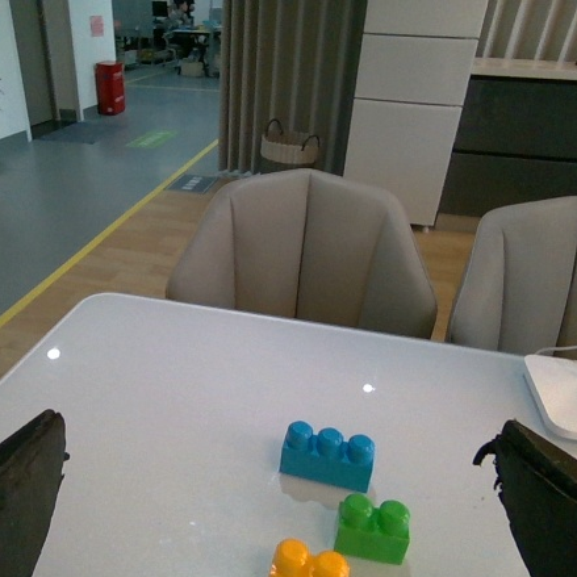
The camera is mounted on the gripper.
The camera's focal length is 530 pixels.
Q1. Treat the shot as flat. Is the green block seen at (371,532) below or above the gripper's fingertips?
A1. Below

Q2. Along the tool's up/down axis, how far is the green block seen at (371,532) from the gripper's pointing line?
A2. Down by 32.5 cm

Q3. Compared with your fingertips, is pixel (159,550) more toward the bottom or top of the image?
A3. Bottom

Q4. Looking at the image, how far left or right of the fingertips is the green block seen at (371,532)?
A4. Right by 11.9 cm

